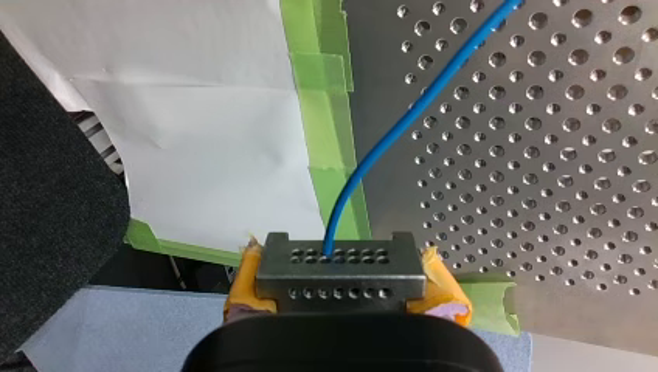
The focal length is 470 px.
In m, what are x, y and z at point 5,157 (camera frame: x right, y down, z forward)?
(-0.306, -0.039, 0.439)

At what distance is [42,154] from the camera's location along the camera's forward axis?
1.541 ft

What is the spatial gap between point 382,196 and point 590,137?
0.475 ft

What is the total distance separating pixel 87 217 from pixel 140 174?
0.074 meters

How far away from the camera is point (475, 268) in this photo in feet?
1.208

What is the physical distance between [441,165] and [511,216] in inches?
2.39

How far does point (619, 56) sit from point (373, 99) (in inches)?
5.42

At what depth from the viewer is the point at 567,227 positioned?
310 mm

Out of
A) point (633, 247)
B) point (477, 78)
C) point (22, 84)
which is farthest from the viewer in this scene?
point (22, 84)

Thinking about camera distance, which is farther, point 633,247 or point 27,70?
point 27,70

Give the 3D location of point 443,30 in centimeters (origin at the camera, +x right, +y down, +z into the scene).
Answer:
(6.2, -9.4, 26.1)

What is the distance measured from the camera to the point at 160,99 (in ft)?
1.350

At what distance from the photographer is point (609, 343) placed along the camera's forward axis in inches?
14.26

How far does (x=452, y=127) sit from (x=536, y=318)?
185 millimetres

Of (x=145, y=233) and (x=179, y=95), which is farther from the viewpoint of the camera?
(x=145, y=233)

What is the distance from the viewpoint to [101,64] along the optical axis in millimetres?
425

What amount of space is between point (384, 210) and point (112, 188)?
0.332 meters

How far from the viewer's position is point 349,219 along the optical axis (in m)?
0.389

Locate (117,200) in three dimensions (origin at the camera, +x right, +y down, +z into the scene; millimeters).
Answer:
(-243, 2, 533)

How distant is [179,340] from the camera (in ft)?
1.747

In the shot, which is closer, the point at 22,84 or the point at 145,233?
the point at 22,84

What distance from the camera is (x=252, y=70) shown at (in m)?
0.334

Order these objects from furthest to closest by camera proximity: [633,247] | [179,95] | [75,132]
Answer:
[75,132] → [179,95] → [633,247]
